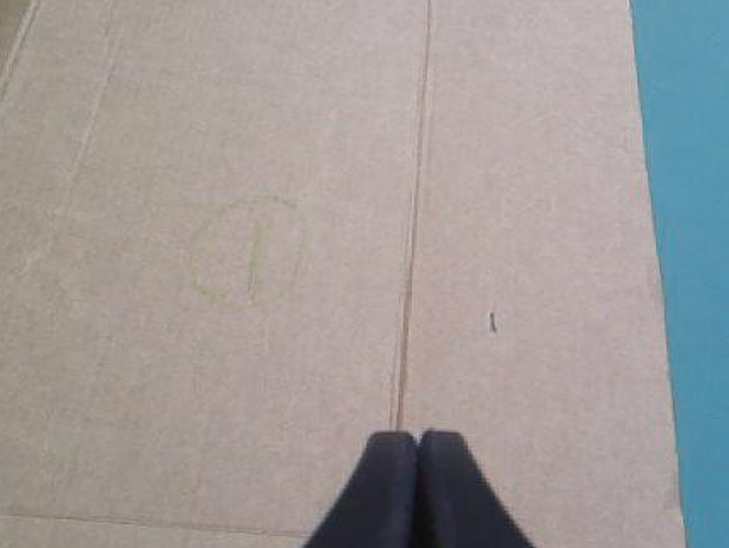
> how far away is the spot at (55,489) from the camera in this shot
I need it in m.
0.297
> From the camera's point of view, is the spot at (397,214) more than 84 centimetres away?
No.
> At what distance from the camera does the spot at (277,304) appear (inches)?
13.1
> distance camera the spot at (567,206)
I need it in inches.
13.9
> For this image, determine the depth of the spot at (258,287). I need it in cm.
33.7
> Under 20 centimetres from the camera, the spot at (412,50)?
No.
